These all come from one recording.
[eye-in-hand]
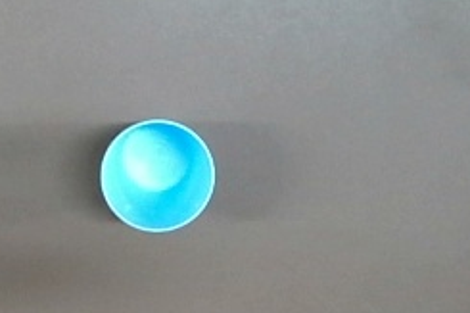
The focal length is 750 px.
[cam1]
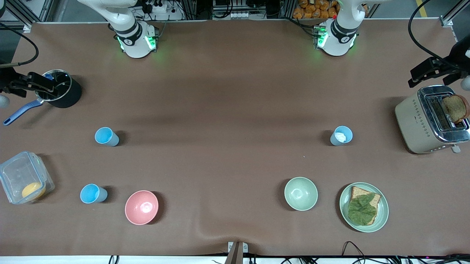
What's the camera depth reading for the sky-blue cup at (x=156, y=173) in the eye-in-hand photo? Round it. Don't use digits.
Fifty-seven centimetres
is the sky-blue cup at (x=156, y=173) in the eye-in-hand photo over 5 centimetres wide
Yes
